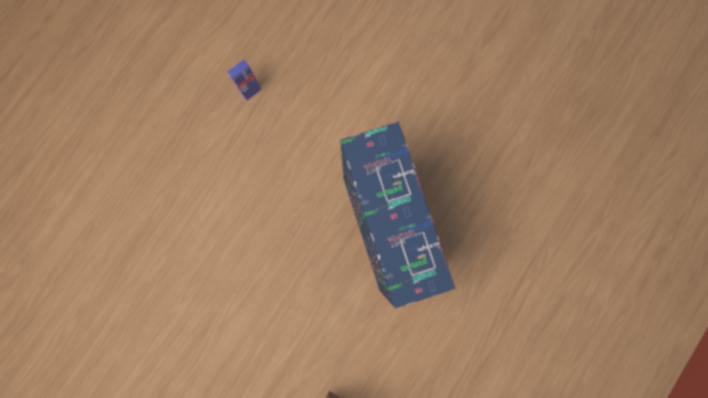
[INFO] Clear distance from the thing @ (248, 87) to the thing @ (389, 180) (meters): 0.16
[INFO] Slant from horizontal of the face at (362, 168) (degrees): 0
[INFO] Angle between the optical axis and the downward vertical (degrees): 6
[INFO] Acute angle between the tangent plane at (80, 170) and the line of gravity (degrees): 90
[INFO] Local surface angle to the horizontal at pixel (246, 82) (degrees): 90
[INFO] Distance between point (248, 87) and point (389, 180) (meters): 0.29
